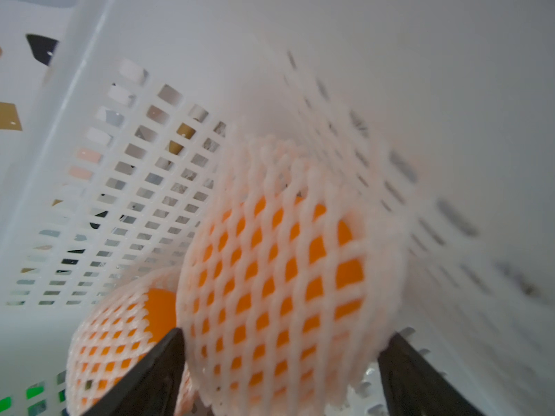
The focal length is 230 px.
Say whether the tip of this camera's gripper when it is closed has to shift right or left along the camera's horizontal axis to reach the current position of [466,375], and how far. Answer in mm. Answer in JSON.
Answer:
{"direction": "right", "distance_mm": 74}

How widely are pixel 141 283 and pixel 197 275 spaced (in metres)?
0.071

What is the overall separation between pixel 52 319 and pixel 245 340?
169mm

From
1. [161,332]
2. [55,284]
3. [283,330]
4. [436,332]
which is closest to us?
[283,330]

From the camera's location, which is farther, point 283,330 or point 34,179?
point 34,179

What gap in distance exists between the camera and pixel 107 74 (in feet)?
0.283

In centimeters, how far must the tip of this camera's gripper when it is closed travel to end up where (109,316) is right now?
10.3

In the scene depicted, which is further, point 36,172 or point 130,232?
point 130,232

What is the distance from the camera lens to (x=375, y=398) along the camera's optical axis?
0.112 meters

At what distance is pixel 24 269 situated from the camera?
13.1 centimetres

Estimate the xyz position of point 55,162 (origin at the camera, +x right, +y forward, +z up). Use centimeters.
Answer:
(-9.5, 10.1, 1.8)

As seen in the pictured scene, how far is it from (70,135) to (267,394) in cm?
11.8

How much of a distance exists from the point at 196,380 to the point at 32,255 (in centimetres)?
11.4

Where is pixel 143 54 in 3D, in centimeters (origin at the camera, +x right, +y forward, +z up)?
(-4.8, 8.5, 5.2)

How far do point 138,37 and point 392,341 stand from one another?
5.21 inches

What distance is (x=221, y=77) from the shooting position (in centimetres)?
9.6

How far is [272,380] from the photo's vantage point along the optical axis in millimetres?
75

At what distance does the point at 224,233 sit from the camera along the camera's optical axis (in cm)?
8.5

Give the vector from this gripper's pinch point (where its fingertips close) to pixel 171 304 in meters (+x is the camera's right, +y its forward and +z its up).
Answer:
(-0.064, 0.042, -0.002)

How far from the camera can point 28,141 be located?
0.099 meters

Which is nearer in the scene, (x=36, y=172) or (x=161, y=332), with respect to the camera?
(x=36, y=172)

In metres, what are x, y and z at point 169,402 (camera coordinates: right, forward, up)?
(-0.038, 0.083, -0.064)

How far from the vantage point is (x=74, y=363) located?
0.434 ft

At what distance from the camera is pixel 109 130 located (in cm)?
10.0

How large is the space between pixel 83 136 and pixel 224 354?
9.9cm

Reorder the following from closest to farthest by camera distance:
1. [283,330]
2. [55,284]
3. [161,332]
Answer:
[283,330] → [161,332] → [55,284]

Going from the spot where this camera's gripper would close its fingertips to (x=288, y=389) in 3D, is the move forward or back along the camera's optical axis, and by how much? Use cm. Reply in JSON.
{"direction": "back", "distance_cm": 2.0}
